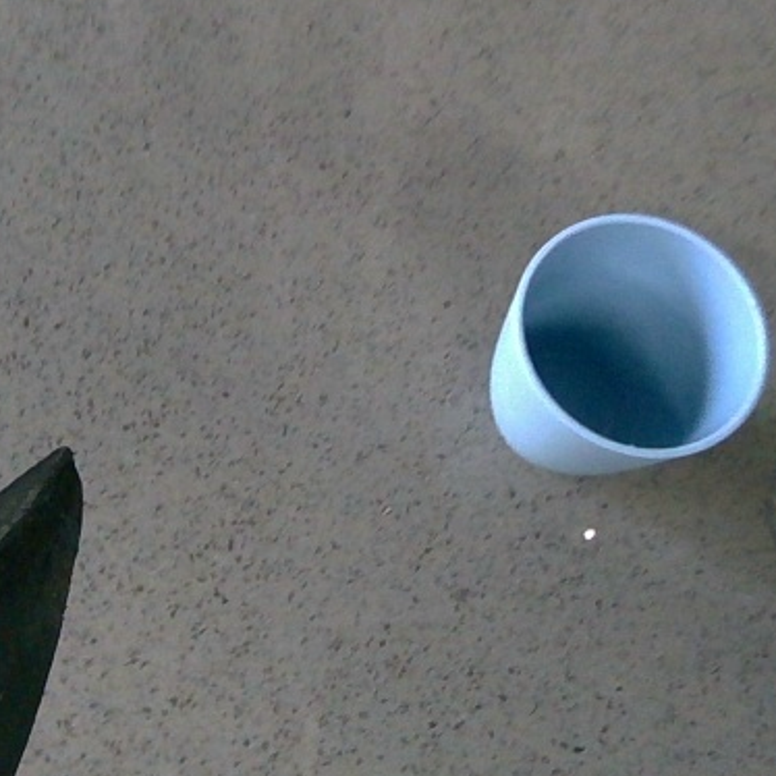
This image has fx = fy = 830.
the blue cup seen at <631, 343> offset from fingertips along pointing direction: 19 centimeters.
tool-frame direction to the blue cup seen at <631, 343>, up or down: Down.
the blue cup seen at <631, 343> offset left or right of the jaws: Right by 10 centimeters.
